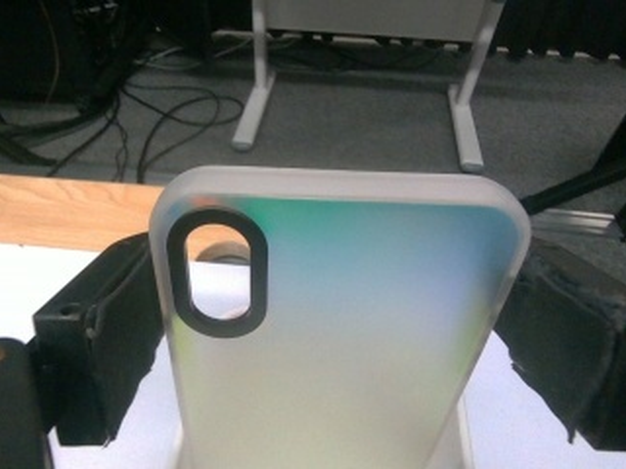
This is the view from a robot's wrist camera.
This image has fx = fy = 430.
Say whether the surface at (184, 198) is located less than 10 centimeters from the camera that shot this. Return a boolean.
true
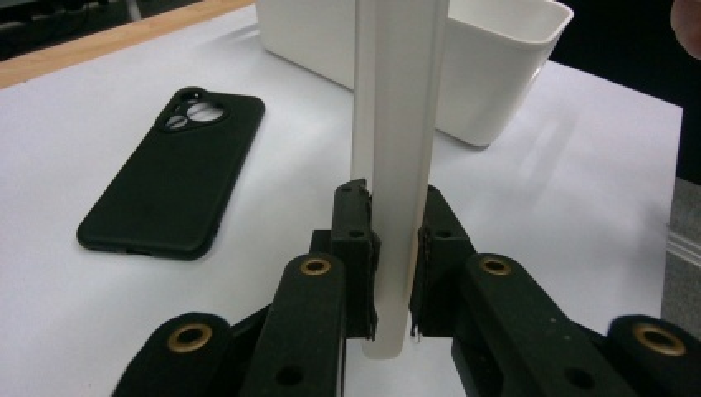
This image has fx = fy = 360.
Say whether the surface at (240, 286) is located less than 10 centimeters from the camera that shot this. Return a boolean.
false
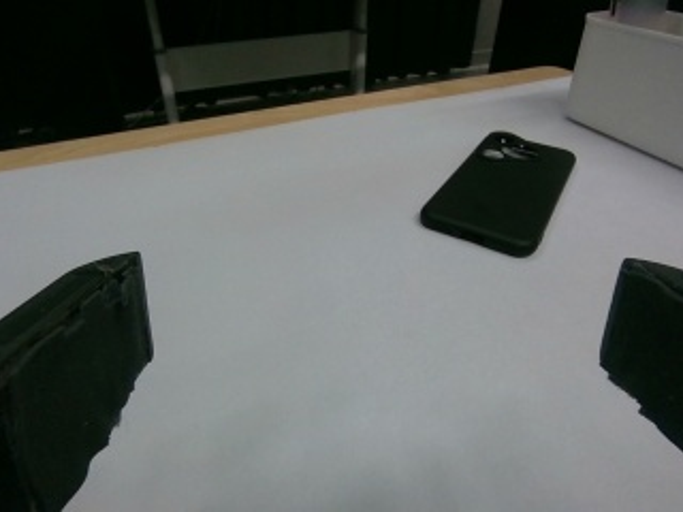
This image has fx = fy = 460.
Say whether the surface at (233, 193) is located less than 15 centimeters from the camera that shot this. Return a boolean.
false
